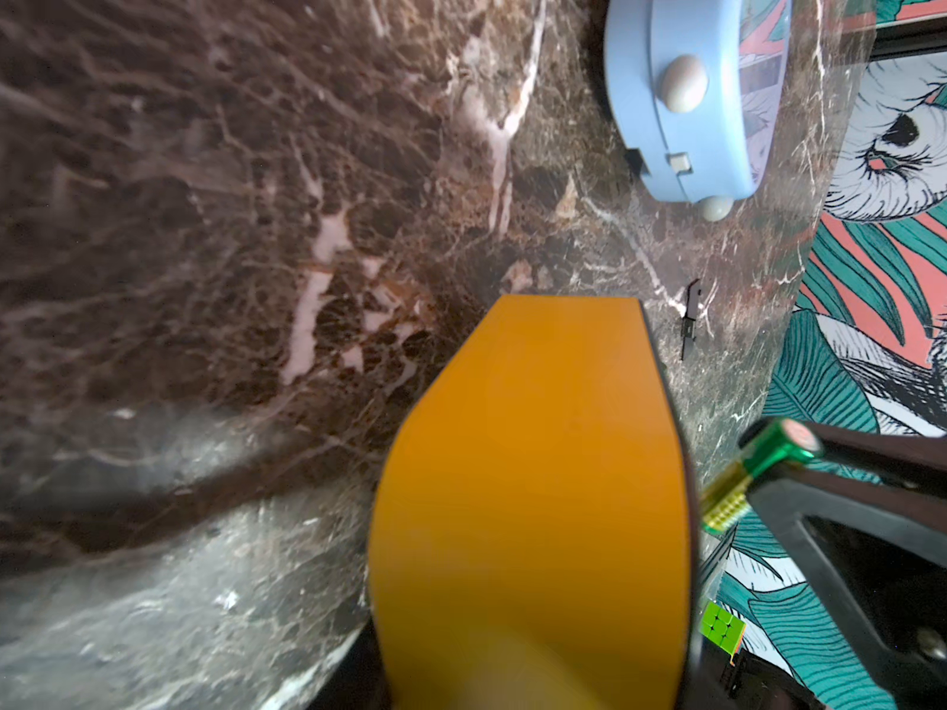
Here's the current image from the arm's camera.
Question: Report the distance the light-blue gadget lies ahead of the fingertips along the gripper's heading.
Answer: 74 millimetres

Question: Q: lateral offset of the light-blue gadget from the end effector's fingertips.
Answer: right 51 millimetres

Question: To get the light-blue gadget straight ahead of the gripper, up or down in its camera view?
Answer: up

